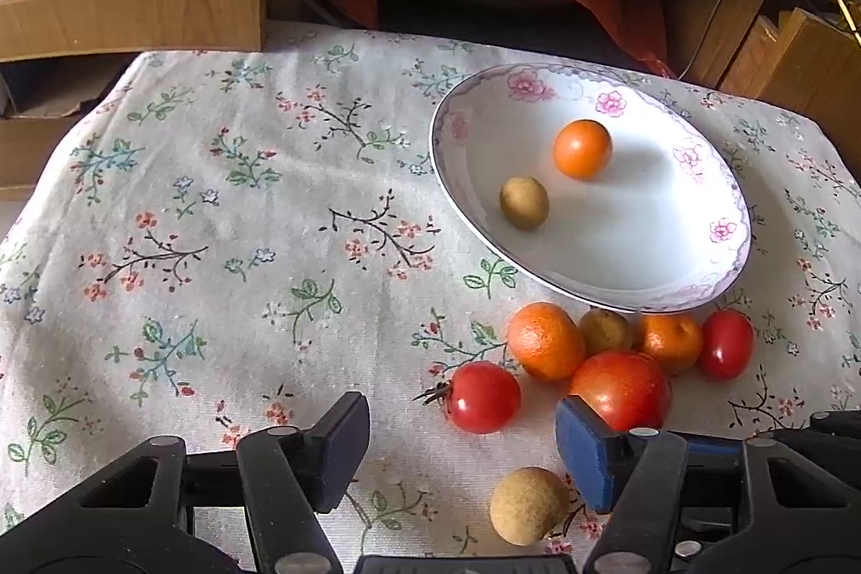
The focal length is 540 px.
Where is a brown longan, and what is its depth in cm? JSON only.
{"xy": [524, 203], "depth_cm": 26.3}
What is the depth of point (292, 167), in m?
0.274
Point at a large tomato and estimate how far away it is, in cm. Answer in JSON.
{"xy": [622, 389], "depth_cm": 19.8}
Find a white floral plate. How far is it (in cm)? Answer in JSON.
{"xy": [707, 272], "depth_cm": 26.3}
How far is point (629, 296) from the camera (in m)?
0.254
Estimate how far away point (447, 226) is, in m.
0.275
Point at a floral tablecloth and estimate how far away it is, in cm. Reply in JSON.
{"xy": [214, 228], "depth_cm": 23.9}
